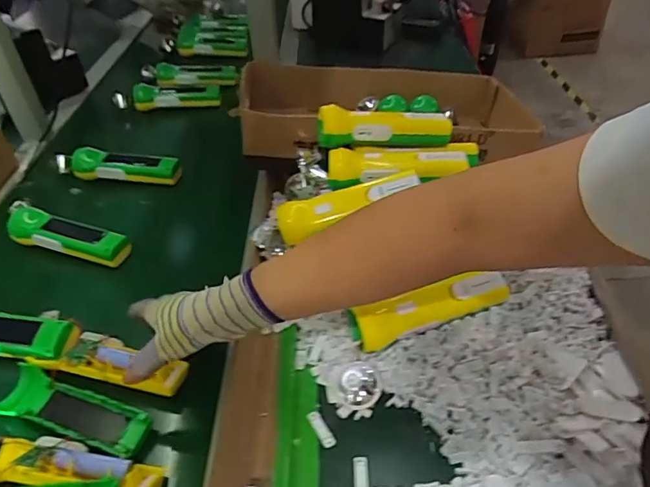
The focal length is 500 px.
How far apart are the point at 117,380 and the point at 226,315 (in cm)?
16.6

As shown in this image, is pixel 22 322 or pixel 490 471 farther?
pixel 22 322

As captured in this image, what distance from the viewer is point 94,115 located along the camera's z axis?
1207 mm

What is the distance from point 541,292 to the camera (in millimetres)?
526

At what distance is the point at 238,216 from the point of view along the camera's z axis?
1275 mm

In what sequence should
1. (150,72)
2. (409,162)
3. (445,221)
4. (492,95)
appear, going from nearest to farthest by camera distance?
(445,221) → (409,162) → (492,95) → (150,72)

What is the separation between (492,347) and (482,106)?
0.517 m

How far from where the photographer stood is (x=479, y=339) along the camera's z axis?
0.487 m

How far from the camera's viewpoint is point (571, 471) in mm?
405

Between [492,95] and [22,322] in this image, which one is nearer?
[22,322]

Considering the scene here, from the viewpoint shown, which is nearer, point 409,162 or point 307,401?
point 307,401

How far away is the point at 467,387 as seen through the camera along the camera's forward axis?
458 millimetres

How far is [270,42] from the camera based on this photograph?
36.72 inches

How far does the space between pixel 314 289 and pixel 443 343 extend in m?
0.163

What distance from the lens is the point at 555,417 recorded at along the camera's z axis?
1.427 ft

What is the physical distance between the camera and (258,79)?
2.648 feet

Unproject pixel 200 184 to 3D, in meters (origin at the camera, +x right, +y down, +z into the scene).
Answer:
(-0.296, -0.140, 1.175)

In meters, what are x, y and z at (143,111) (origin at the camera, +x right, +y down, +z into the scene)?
(-0.374, -0.272, 1.017)

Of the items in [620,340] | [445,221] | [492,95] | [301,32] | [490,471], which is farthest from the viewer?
[301,32]

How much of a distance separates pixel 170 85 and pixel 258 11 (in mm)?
341

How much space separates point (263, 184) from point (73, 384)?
0.350 m

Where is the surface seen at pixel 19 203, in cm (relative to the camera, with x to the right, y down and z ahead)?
(-45.4, -5.9, 73.5)

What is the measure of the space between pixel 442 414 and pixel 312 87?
0.581 metres
